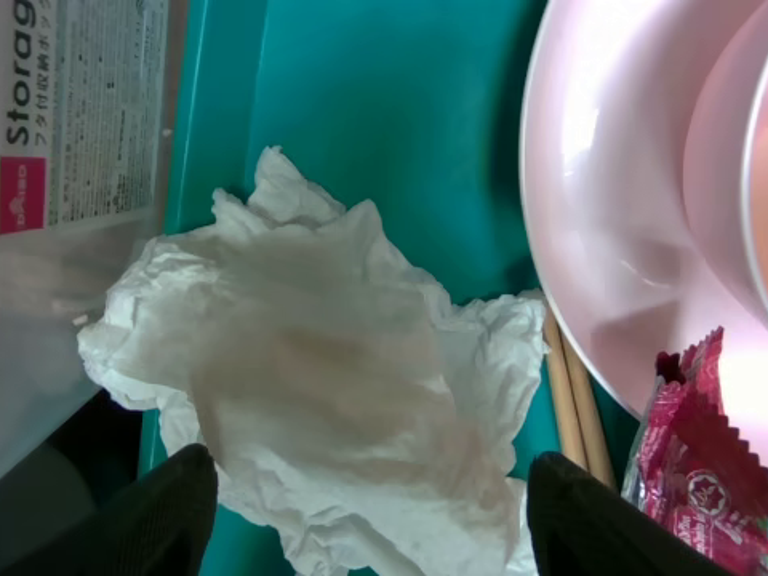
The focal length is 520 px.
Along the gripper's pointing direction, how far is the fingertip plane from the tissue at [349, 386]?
Around 2.4 cm
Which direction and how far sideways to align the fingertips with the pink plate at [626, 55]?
Right: 6.2 cm
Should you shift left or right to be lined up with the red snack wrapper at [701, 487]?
Right
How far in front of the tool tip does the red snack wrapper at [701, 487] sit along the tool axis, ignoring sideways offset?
Around 1.0 cm
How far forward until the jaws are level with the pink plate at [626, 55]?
Around 6.8 cm
